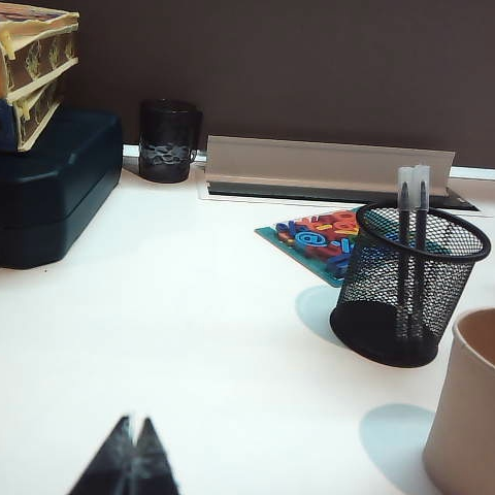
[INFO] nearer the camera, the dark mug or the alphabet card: The alphabet card
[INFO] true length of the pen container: 12.5 cm
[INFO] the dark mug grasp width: 9.1 cm
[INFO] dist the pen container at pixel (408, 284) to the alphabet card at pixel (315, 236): 18.5 cm
